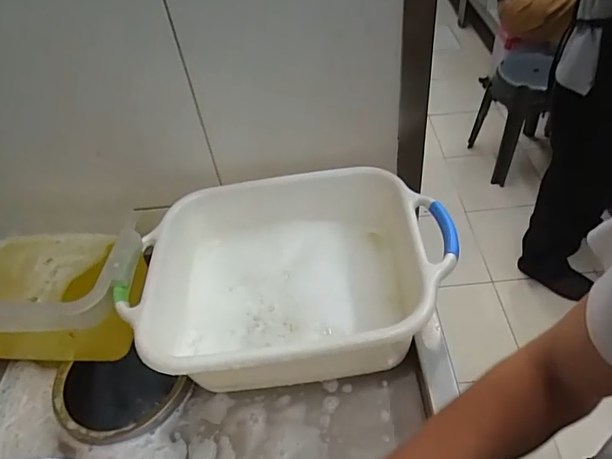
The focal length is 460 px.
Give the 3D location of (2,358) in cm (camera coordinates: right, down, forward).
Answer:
(-44.9, 19.1, 70.7)

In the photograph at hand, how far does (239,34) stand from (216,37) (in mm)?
33

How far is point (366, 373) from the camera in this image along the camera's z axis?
2.087 feet

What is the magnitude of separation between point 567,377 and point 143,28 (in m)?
0.62

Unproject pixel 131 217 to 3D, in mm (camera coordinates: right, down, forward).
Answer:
(-291, -20, 789)

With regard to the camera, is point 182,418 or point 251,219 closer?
point 182,418

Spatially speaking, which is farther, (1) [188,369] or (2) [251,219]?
(2) [251,219]

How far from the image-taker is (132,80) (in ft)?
2.20

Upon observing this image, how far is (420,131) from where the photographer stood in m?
0.83

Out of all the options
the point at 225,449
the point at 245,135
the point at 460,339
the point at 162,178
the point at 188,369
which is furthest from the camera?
the point at 460,339

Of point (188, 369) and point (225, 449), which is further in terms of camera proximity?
point (225, 449)

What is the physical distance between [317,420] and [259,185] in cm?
35.9

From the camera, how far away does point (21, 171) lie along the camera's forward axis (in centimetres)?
76.0

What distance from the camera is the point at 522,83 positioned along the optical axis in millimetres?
1985

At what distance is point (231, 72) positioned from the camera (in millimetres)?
623

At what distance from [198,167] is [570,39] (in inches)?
43.11

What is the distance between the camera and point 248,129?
0.70 m

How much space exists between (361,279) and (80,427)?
44.7 centimetres

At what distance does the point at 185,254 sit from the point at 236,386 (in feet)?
0.70

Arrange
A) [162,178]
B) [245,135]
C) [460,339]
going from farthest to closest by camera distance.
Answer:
[460,339]
[162,178]
[245,135]

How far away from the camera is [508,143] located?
2198 millimetres

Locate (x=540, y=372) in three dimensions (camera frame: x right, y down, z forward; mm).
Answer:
(201, 122, 381)

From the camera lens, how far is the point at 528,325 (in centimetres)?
163.3
